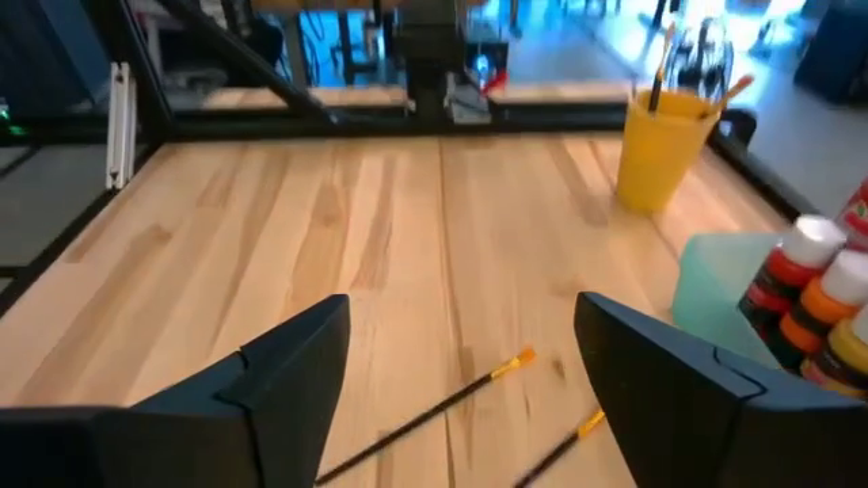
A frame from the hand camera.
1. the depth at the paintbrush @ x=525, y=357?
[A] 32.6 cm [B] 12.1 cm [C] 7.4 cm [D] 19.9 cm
[A] 32.6 cm
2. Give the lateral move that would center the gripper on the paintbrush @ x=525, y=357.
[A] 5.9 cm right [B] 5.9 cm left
[A] 5.9 cm right
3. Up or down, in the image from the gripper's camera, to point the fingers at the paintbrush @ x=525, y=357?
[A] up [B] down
[B] down
